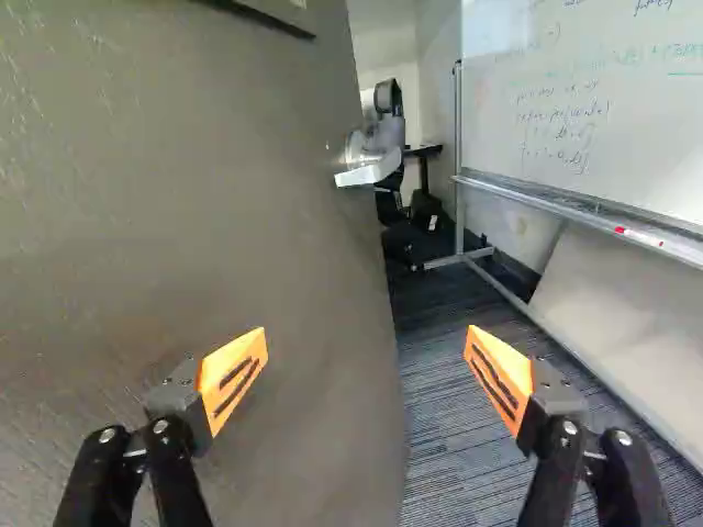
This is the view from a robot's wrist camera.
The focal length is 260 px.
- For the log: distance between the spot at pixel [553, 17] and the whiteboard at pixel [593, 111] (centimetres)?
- 34.2 centimetres.
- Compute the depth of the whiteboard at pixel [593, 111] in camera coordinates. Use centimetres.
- 75.2 centimetres.
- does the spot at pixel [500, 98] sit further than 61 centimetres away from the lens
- Yes.
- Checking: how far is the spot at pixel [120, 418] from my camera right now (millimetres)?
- 127 millimetres.
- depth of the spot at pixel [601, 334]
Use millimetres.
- 1013 millimetres.
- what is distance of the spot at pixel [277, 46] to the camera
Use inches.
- 9.6 inches.
